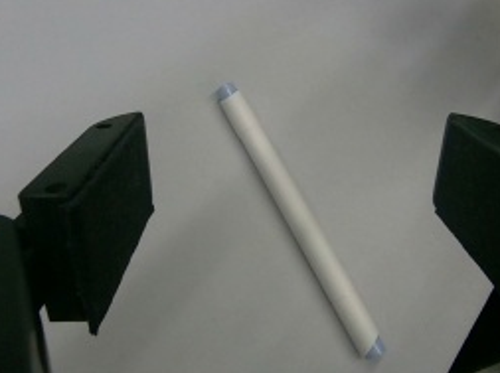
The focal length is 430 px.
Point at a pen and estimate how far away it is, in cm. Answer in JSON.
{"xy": [297, 218], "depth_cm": 20.7}
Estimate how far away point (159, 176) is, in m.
0.206
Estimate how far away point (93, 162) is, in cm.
8.2
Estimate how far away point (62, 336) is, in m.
0.170
